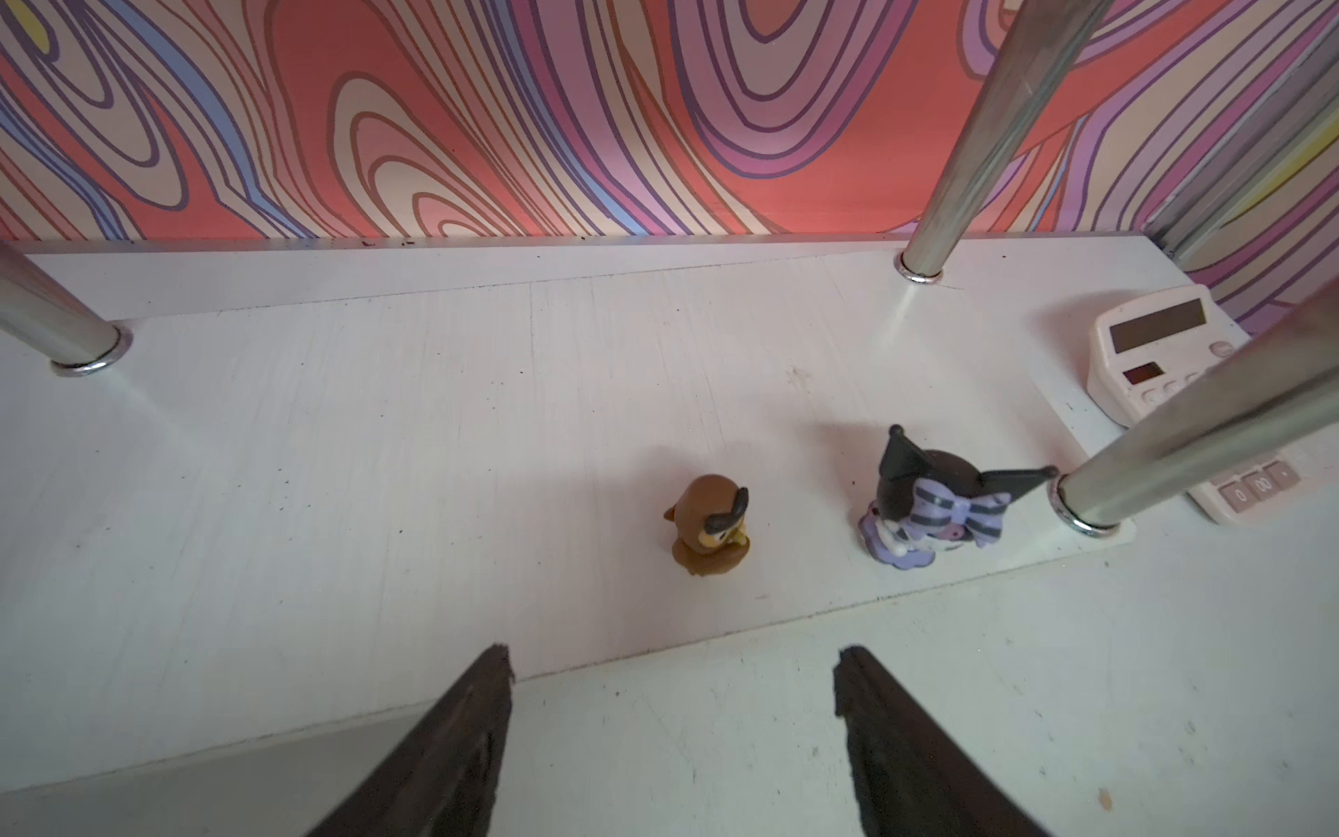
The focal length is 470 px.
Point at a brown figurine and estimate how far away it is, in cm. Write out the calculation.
Pixel: (708, 510)
Endpoints: (705, 475), (707, 574)
Span in the image = sqrt((707 - 705)^2 + (574 - 475)^2) = 99 px
Real span: about 3.5 cm
Depth = focal length * real span / span in the image = 470 * 3.5 / 99 = 16.6 cm
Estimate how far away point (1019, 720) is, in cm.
22.8
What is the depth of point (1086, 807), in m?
0.210
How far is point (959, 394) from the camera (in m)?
0.253
